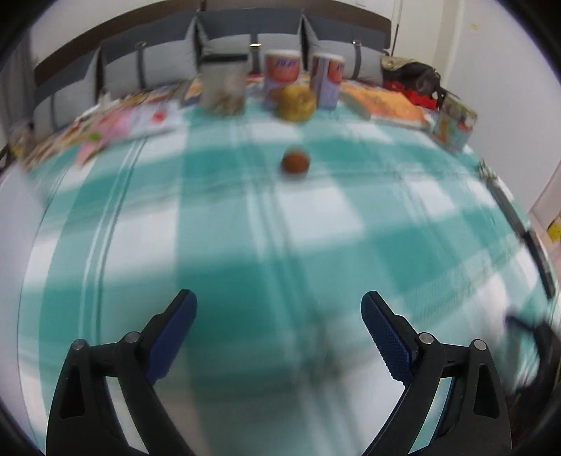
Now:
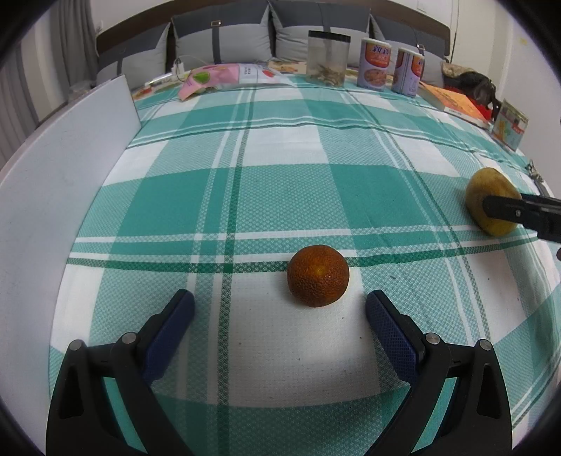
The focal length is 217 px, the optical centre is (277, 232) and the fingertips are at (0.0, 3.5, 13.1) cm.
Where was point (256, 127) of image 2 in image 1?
[127, 205]
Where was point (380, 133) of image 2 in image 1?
[257, 190]
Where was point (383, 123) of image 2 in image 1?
[271, 169]
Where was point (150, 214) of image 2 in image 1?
[51, 330]
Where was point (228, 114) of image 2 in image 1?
[109, 188]
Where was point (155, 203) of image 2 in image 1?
[52, 317]
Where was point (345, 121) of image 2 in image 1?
[218, 179]
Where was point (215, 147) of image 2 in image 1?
[89, 243]
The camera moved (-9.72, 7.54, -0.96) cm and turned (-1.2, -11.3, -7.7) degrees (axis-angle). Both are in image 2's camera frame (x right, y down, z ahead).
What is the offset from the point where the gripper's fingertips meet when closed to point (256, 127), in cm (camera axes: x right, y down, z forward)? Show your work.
Match in image 1: (127, 205)
Lens distortion: too large to triangulate
Estimated depth ≈ 23.1 cm
Right of the camera ≈ -2.5 cm
Down from the camera ≈ -12.2 cm
From the fingertips = (right, down, depth) - fingertips = (-2.5, -12.2, 23.1) - (0.0, 3.5, 13.1) = (-2.5, -15.7, 10.0) cm
Between the fingers? no
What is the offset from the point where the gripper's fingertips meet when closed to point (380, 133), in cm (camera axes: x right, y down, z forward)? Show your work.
Match in image 1: (257, 190)
Lens distortion: too large to triangulate
Estimated depth ≈ 22.7 cm
Right of the camera ≈ 12.7 cm
Down from the camera ≈ -12.3 cm
From the fingertips = (right, down, depth) - fingertips = (12.7, -12.3, 22.7) - (0.0, 3.5, 13.1) = (12.7, -15.8, 9.6) cm
Between the fingers? no
